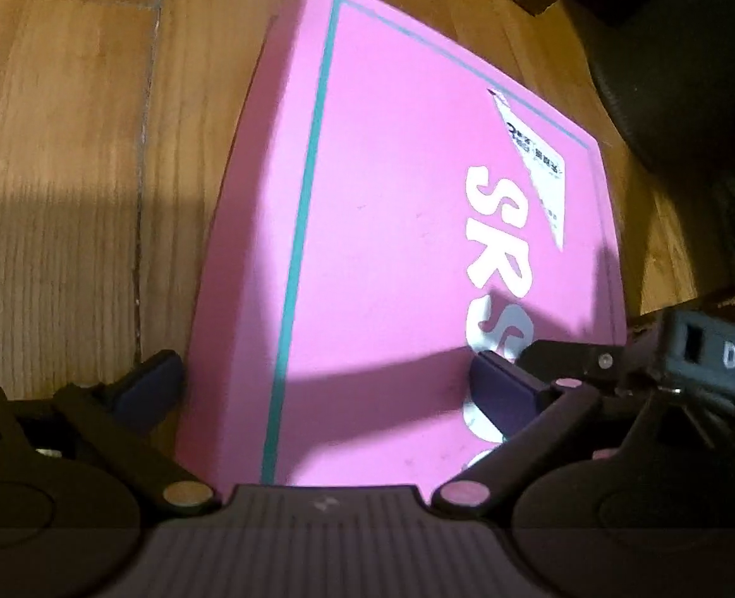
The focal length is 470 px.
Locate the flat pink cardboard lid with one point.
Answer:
[382, 248]

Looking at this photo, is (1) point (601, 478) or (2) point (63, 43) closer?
(1) point (601, 478)

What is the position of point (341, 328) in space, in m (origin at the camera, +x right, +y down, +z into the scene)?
(-0.008, 0.009, 0.146)

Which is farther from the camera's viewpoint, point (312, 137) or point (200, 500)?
point (312, 137)

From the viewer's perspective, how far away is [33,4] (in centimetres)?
13.4

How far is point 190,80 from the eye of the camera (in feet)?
0.56

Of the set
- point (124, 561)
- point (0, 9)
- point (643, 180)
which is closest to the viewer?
point (124, 561)

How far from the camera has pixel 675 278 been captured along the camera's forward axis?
1.394ft

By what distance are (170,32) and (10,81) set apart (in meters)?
0.07

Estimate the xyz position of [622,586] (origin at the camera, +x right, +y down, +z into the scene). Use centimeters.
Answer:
(3.1, 3.5, 4.3)

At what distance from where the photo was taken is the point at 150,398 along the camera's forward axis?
11.4 cm

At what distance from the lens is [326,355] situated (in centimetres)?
14.2

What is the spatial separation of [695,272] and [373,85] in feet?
1.62

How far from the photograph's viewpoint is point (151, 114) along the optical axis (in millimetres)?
159

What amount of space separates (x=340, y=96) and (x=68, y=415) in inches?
5.63

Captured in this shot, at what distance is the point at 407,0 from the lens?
0.874ft

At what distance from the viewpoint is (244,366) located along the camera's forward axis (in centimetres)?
12.9

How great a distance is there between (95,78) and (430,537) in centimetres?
18.6
